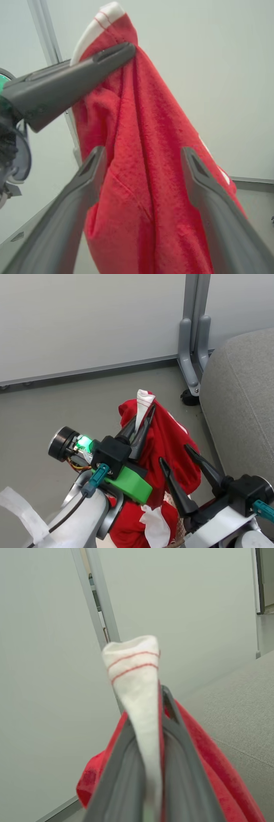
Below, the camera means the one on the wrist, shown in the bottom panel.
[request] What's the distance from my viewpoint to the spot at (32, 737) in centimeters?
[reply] 68 centimetres
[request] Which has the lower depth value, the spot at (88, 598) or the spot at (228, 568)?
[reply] the spot at (88, 598)
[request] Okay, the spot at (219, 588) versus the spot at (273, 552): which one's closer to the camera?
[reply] the spot at (219, 588)
